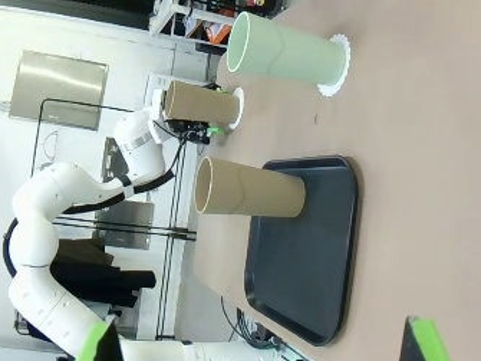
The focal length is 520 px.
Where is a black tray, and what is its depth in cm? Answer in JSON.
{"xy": [299, 258], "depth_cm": 78.9}
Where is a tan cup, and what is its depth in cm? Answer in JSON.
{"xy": [229, 189], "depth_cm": 74.2}
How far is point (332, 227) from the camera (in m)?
0.709
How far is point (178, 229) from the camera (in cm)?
470.8
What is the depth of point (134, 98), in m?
4.593
